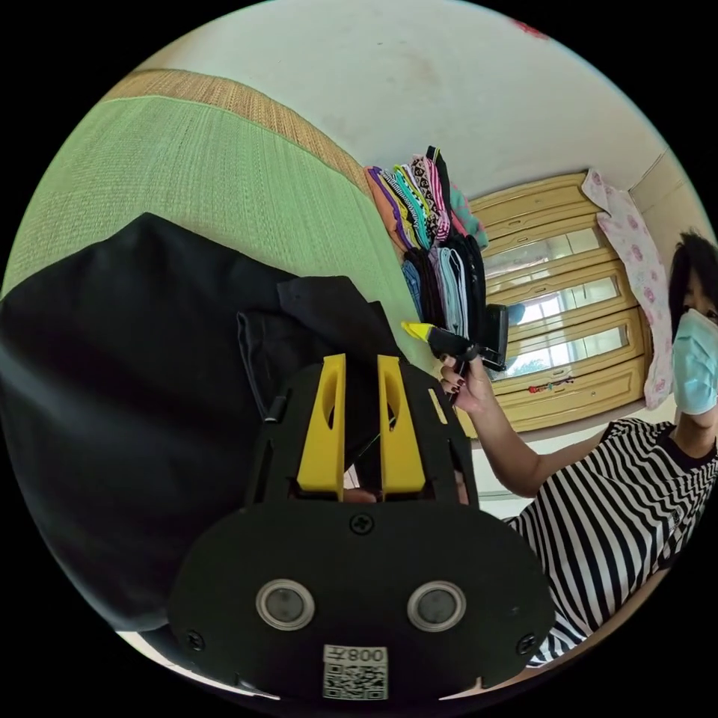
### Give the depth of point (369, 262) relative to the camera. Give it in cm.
48.4 centimeters or so.

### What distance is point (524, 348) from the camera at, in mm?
Point (524, 348) sits about 1275 millimeters away.

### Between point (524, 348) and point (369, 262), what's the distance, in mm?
1415 millimeters

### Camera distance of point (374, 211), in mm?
Estimated at 636 millimeters.

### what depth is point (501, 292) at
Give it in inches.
About 49.8 inches from the camera.

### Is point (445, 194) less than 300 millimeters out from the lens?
no

